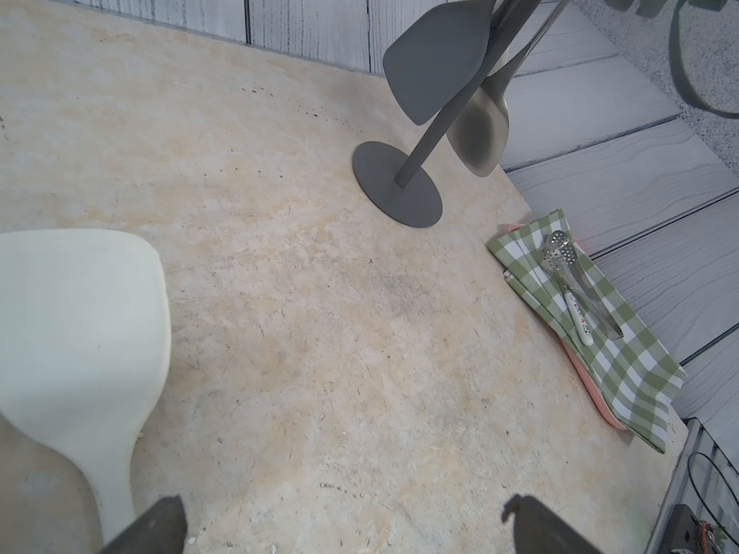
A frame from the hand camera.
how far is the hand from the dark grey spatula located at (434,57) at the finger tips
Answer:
35.5 cm
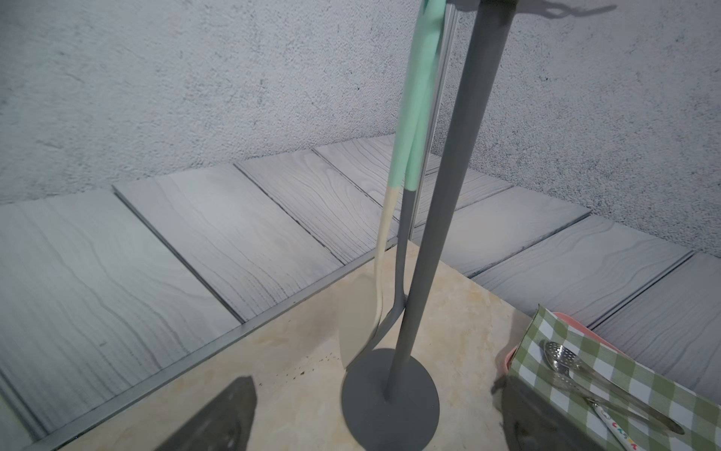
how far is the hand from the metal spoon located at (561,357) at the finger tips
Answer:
43.7 cm
